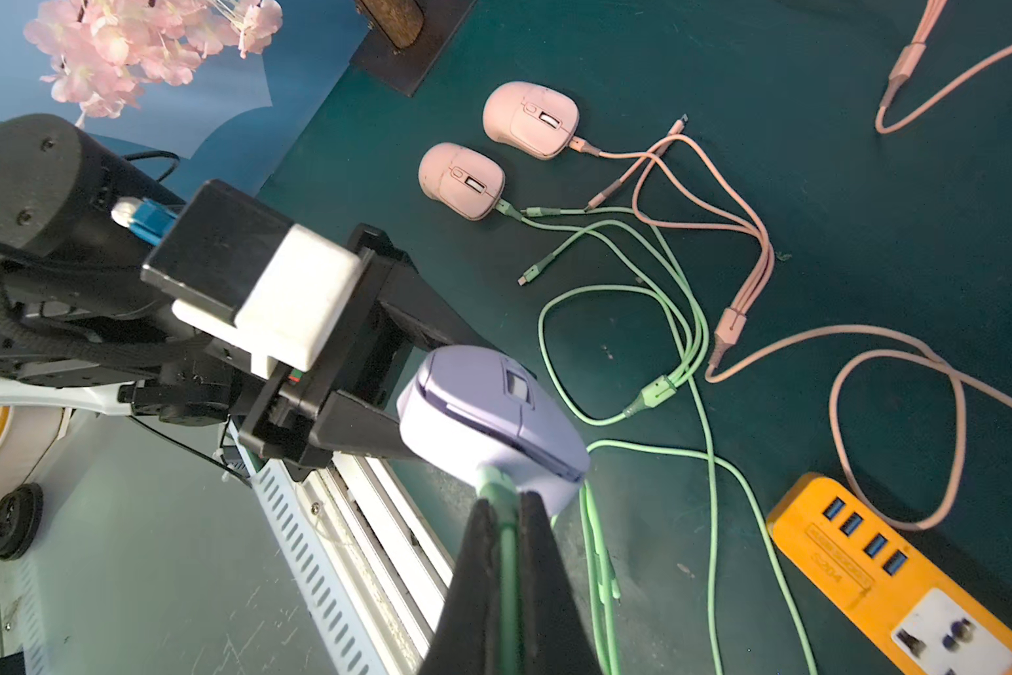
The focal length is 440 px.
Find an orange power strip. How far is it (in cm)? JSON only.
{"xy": [946, 641], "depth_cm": 21.9}
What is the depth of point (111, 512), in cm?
54.4
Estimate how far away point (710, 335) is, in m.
0.329
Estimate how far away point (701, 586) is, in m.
0.287
